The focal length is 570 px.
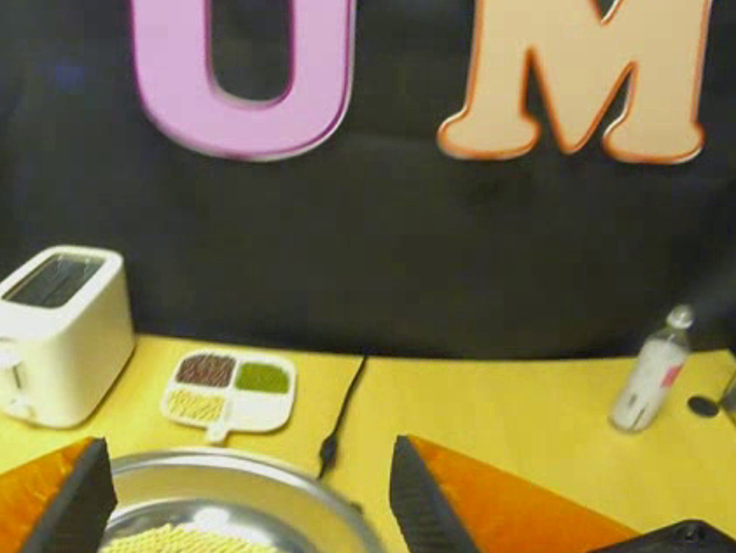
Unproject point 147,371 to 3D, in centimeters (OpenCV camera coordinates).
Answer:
(-28.2, 15.0, 68.6)

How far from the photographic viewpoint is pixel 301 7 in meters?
0.536

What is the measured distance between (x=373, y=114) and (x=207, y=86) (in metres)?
0.197

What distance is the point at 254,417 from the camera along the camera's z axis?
2.042 feet

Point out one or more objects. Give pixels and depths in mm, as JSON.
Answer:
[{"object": "white toaster", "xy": [51, 333], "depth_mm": 497}, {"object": "worktop", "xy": [534, 419], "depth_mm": 680}]

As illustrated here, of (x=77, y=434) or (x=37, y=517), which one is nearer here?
(x=37, y=517)

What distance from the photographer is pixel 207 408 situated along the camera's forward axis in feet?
2.045

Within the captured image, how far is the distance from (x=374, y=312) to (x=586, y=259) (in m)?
0.290

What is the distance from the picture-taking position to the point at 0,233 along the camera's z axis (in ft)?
2.261

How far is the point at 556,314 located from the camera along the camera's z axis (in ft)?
2.442

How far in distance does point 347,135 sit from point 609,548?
0.585 m

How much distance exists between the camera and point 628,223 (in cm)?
66.7

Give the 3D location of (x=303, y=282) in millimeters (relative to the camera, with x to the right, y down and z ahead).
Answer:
(-82, 10, 716)

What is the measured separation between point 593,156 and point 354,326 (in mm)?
392

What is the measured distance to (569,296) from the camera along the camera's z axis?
0.728 m

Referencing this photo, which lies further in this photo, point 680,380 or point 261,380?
point 680,380

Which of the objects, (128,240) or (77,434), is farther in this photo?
(128,240)

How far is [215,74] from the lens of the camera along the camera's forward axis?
0.582m
